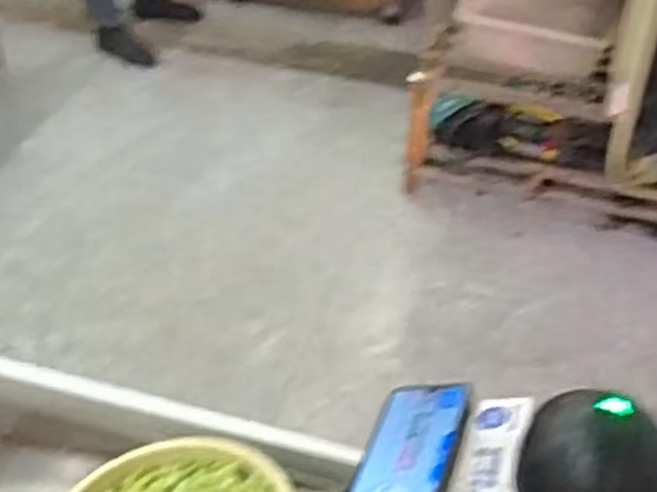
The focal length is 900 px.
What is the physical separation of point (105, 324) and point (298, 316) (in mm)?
489

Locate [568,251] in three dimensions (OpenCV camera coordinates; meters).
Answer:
(0.665, 0.018, 2.468)

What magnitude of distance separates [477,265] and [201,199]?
820 mm

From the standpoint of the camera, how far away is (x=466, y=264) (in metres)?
2.606

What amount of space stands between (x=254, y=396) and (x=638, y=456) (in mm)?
1731

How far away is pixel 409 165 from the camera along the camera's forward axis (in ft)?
8.618

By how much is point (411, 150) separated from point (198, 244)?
0.666 m

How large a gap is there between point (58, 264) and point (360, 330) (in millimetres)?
832

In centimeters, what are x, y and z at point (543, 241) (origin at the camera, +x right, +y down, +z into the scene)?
(60.7, -0.7, 251.7)

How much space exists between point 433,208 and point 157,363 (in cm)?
95.3

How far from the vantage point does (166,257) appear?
249.0 cm

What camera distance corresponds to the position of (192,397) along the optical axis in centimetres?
216.3

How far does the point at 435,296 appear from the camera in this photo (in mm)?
2180

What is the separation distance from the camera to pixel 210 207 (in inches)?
103.98

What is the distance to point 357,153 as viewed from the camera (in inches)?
109.57

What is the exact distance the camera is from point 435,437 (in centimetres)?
69.6

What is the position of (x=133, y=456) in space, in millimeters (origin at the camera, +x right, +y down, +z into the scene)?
(-168, 183, 773)

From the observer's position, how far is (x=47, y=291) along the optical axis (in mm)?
2323
